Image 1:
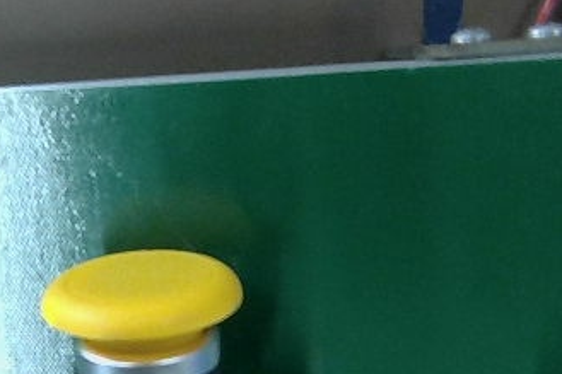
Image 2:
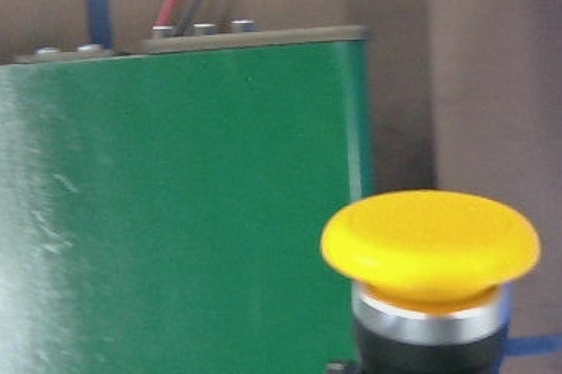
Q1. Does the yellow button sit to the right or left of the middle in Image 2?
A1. right

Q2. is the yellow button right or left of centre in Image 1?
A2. left

